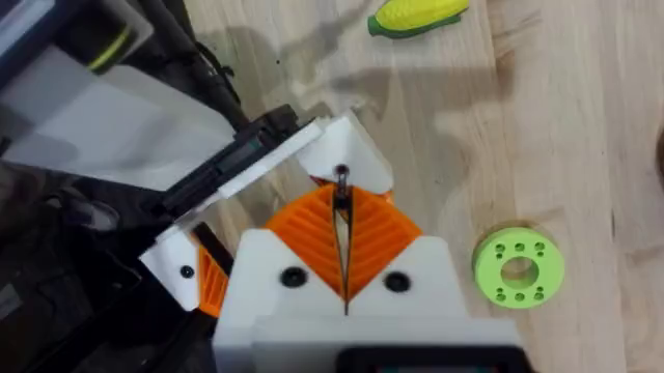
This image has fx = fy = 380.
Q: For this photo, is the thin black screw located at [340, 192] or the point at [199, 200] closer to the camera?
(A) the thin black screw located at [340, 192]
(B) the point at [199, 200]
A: (A)
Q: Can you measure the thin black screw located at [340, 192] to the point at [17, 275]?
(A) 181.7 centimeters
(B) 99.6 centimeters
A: (A)
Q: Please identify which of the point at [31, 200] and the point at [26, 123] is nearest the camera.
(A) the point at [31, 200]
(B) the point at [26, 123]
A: (B)
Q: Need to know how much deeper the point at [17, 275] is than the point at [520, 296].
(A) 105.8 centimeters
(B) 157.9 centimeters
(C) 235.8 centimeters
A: (A)
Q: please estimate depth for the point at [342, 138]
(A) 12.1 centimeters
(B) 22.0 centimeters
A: (B)
